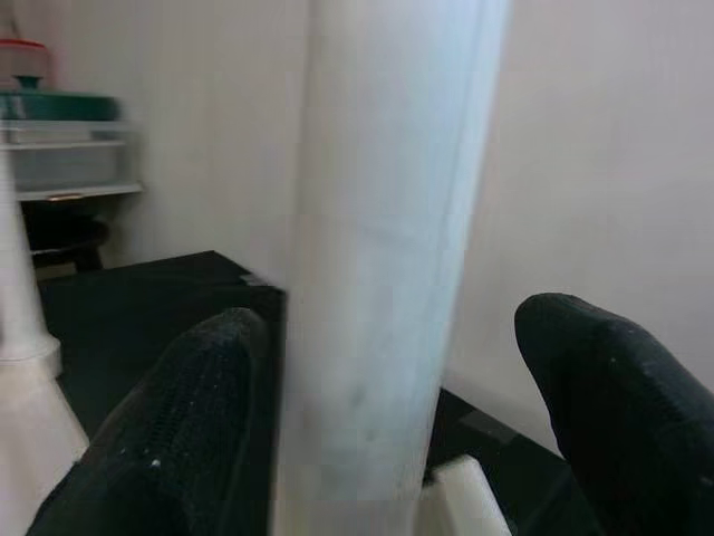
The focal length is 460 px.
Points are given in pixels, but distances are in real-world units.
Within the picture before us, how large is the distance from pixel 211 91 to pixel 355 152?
0.819m

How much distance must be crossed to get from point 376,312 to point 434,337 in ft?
0.047

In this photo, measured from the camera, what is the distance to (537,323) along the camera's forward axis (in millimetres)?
89

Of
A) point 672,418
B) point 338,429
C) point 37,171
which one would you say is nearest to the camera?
point 672,418

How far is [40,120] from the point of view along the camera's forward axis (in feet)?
2.746

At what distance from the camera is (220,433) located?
0.071 m

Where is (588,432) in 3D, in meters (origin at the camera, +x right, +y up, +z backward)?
(0.037, -0.027, -0.073)

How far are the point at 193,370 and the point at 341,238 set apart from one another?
1.24 inches

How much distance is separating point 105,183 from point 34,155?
0.127 metres

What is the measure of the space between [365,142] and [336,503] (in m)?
0.069

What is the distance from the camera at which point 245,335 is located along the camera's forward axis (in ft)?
0.276

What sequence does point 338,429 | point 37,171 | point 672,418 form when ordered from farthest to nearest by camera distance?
1. point 37,171
2. point 338,429
3. point 672,418

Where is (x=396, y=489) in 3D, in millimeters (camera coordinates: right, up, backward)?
(7, -45, -91)

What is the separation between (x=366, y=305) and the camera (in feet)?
0.261

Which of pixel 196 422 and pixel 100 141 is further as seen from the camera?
pixel 100 141

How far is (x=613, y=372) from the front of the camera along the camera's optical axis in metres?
0.070

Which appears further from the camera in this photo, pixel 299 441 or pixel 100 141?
pixel 100 141

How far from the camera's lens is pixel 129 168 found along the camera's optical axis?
37.48 inches

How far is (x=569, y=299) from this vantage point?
89mm

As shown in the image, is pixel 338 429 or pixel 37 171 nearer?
pixel 338 429

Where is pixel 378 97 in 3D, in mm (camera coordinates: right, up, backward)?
(3, 25, -67)

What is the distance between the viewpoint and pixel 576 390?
0.076 m
